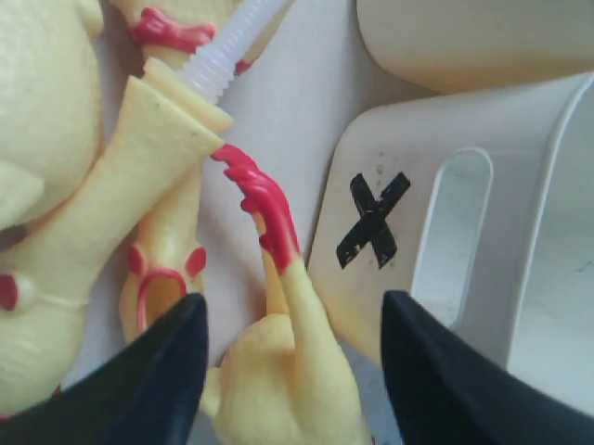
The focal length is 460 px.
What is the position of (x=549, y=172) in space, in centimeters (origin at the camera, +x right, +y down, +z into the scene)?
(9.6, -1.1, 17.4)

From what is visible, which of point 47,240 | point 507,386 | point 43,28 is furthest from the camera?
point 47,240

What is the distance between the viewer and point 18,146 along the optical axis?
0.132m

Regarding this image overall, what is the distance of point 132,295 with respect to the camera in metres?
0.199

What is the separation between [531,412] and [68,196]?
0.152 metres

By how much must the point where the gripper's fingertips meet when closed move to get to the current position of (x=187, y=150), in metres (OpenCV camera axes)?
(-0.039, -0.051, 0.045)

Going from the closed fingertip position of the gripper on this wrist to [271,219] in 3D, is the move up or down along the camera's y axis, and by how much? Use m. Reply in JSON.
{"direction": "up", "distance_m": 0.026}

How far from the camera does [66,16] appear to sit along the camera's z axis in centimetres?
14.9

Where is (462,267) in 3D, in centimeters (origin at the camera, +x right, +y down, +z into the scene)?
(7.3, 2.8, 20.0)

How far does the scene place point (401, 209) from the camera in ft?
0.761

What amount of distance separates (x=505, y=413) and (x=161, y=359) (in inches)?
2.27

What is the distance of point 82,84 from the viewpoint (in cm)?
15.2

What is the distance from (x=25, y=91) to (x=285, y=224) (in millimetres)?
97

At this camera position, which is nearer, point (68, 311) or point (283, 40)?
point (68, 311)

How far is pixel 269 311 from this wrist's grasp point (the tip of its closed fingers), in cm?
14.4

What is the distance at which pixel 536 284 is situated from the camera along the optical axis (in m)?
0.393

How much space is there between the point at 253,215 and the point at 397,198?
0.080 metres

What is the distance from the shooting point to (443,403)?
0.079 metres

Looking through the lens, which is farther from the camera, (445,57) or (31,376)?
(445,57)

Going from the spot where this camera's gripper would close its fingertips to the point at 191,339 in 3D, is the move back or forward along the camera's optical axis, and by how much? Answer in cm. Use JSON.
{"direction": "back", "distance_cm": 1.9}

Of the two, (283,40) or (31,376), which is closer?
(31,376)

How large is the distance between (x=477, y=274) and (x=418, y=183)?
2.22 inches

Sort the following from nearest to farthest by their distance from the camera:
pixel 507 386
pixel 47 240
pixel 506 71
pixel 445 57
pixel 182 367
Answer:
pixel 507 386
pixel 182 367
pixel 47 240
pixel 506 71
pixel 445 57

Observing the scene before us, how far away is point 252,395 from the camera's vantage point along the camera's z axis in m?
0.220

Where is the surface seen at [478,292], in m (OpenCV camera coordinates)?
(0.074, 0.036, 0.187)

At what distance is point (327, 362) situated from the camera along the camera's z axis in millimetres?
200

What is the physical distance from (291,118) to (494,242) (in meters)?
0.140
